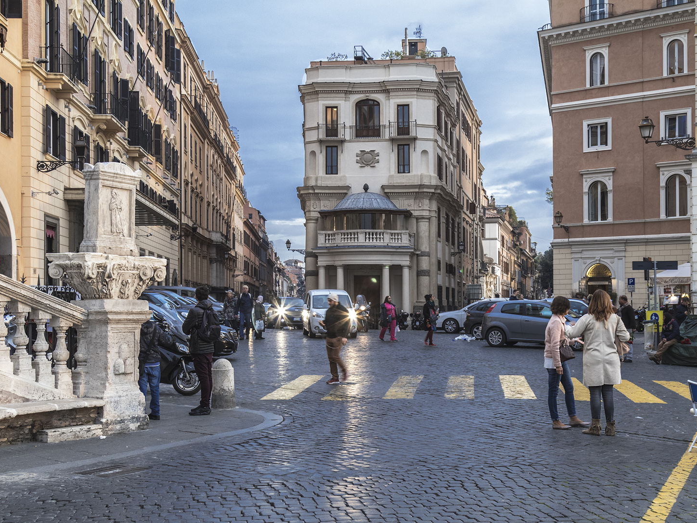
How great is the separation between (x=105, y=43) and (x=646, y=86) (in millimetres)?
25246

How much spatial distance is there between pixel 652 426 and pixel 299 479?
5.09 m

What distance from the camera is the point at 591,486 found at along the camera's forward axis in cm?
656

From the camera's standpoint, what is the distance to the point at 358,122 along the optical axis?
2034 inches

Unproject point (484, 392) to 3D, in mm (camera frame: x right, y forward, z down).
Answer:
(2295, 13205, 2205)

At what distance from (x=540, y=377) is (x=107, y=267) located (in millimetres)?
9313

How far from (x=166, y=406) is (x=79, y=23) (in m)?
20.9

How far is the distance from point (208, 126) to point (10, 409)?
53243mm

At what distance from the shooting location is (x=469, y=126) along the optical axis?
74349 millimetres

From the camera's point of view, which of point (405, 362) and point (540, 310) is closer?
point (405, 362)

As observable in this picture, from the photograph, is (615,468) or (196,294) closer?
(615,468)

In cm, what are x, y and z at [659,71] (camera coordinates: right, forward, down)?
(1516, 3787, -928)

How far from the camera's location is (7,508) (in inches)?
231

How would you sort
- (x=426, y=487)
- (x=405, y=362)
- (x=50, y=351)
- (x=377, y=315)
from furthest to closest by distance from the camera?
(x=377, y=315)
(x=405, y=362)
(x=50, y=351)
(x=426, y=487)

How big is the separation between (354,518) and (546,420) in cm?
525

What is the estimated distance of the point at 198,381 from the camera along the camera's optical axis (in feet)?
43.4

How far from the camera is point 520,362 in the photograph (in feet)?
61.1

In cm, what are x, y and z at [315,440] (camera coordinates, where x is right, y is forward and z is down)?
(-36, 878, 200)

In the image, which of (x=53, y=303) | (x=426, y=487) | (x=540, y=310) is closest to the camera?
(x=426, y=487)

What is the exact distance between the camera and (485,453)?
8028 mm

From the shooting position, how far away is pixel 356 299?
47.2 metres

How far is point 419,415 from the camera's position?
10638mm

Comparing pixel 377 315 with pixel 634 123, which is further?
pixel 377 315
